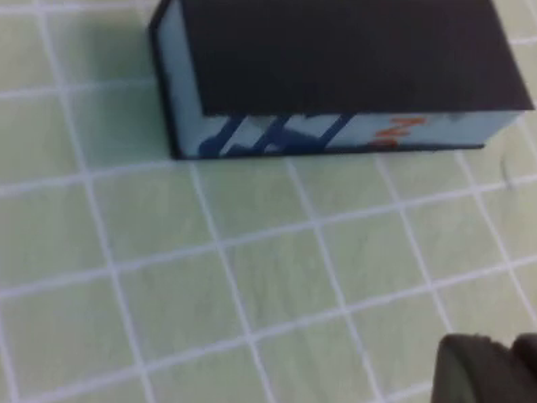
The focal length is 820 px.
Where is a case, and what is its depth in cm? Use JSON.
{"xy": [343, 50], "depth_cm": 34.5}
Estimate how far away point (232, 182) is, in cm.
34.2
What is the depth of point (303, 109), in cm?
32.6
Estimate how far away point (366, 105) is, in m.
0.337
